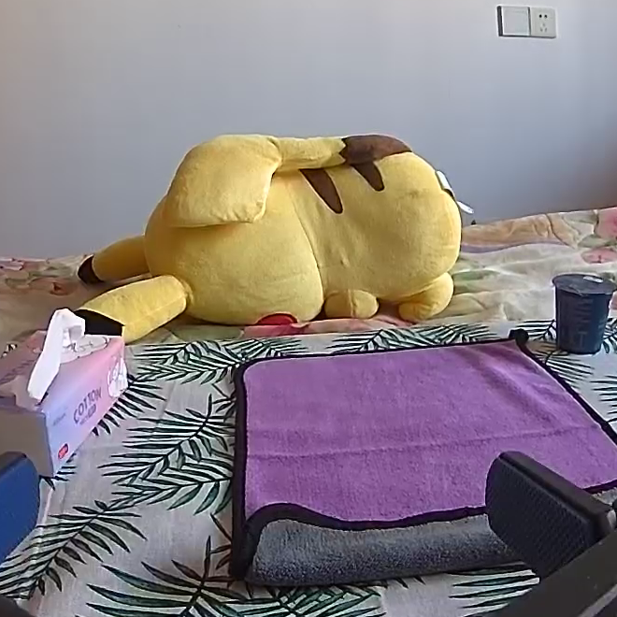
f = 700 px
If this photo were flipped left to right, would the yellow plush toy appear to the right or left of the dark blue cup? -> Right.
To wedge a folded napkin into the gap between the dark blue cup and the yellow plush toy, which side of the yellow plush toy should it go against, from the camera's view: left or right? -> Right.
